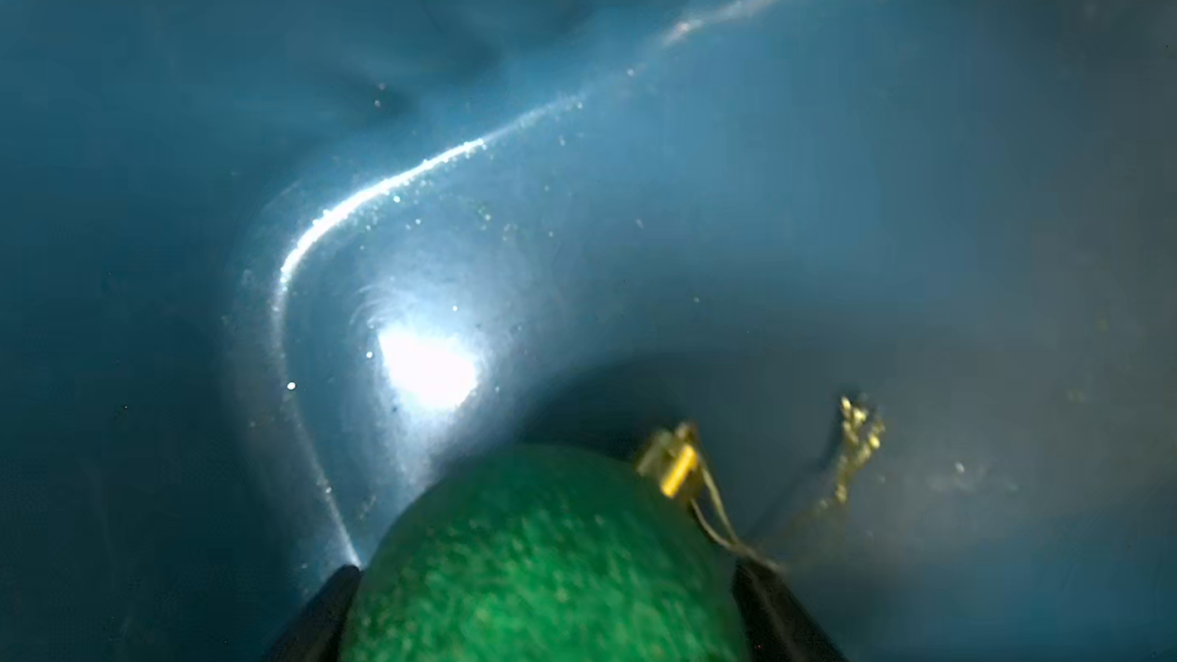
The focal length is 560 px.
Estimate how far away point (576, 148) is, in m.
0.103
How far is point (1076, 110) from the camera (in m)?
0.092
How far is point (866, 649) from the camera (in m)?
0.110
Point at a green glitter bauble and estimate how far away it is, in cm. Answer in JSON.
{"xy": [545, 659], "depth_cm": 6.9}
